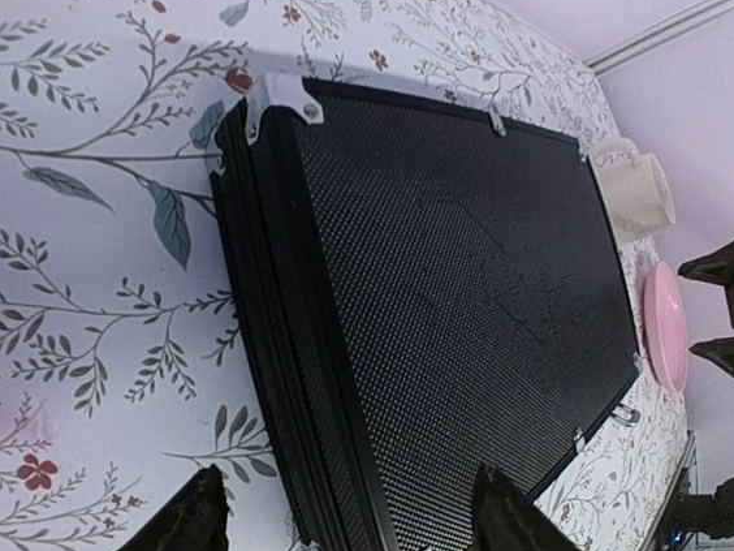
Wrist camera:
The distance between the camera and pixel [646, 228] comes out to 0.442 m.
Pixel [169, 409] is at a depth of 0.156 m.
From the viewpoint of this photo, pixel [207, 65] is 0.198 m away.
Taking depth into account, pixel [471, 287] and pixel [169, 409] are 0.135 m apart.
Pixel [405, 274] is at a depth of 0.165 m.
Seen from the camera, of pixel [165, 429] and pixel [471, 287] the further one is pixel [471, 287].
Measured from the camera, pixel [211, 26] is 0.204 m away.
Measured in 3D, the distance from pixel [405, 274] to pixel [646, 228] is 0.417 m.
